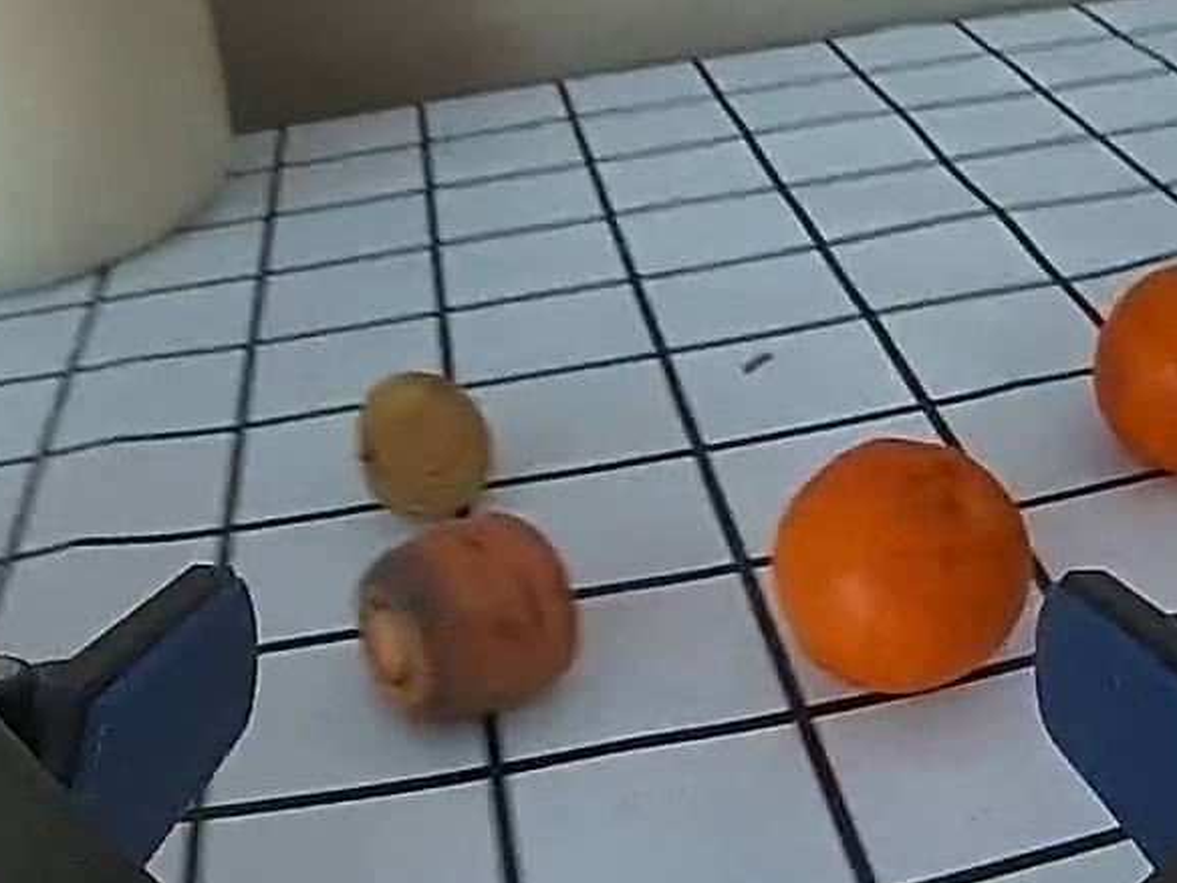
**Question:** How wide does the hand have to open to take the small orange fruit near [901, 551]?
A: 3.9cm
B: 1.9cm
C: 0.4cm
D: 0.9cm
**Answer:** A

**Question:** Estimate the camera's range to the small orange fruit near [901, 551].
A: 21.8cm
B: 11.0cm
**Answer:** A

